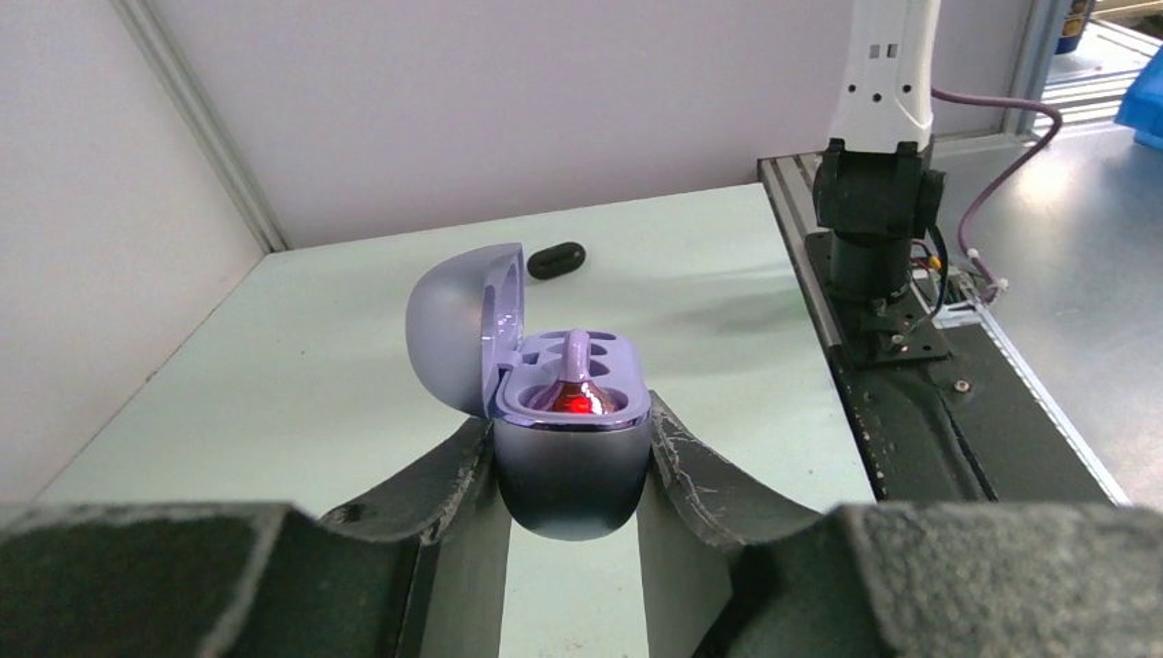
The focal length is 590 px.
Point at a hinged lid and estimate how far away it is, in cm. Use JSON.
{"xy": [466, 302], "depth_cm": 9.7}
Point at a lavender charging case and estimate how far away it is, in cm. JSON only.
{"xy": [571, 458], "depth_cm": 9.3}
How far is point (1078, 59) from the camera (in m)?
0.835
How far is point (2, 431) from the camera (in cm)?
53.3
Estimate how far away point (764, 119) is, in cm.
74.1
